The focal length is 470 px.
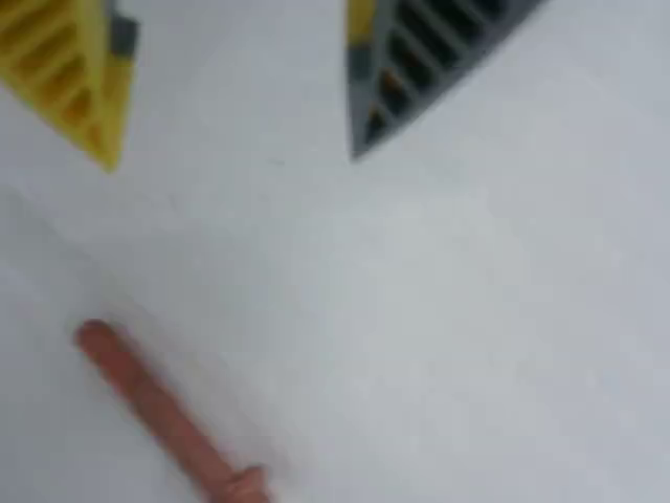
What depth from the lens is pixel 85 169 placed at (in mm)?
226

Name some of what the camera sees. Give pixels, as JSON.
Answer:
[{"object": "bolt", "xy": [169, 414]}]

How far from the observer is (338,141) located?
0.847ft

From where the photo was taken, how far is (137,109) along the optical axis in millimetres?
233
